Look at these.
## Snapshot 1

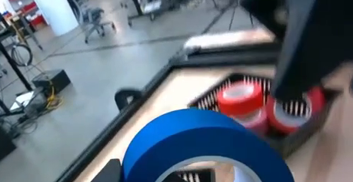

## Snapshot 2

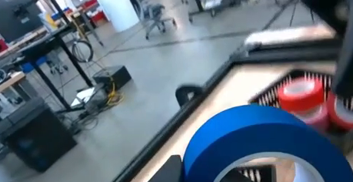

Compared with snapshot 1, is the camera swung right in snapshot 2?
no
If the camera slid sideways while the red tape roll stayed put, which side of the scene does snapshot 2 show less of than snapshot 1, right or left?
right
